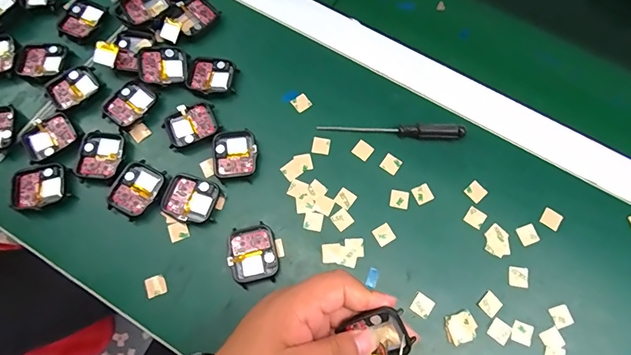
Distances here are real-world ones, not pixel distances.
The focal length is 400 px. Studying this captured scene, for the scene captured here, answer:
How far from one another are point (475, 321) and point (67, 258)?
1.094 ft

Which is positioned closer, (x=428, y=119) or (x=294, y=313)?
(x=294, y=313)

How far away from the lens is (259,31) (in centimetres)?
39.5

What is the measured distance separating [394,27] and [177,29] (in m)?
0.266

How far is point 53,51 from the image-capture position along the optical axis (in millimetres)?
385

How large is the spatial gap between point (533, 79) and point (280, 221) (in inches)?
18.34

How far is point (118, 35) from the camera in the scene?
1.290 ft

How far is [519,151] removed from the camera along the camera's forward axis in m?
0.355

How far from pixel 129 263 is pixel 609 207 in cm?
41.3

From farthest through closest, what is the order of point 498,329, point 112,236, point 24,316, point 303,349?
1. point 24,316
2. point 112,236
3. point 498,329
4. point 303,349

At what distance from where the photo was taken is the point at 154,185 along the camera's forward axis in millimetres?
349

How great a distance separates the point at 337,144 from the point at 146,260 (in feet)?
0.622

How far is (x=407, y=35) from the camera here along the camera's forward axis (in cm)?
51.9

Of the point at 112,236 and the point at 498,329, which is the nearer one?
the point at 498,329

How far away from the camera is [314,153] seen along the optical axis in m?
0.360

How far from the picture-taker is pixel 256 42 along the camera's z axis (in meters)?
0.393

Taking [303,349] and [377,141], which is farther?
[377,141]

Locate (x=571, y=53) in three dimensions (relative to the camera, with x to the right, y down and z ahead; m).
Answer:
(0.358, -0.173, 0.543)

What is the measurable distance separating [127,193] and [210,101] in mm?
110

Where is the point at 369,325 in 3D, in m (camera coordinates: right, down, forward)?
(0.037, 0.101, 0.270)

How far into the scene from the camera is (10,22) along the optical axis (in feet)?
1.299

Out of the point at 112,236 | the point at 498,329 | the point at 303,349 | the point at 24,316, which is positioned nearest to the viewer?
the point at 303,349

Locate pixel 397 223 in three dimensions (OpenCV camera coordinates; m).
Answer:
(0.071, 0.039, 0.339)
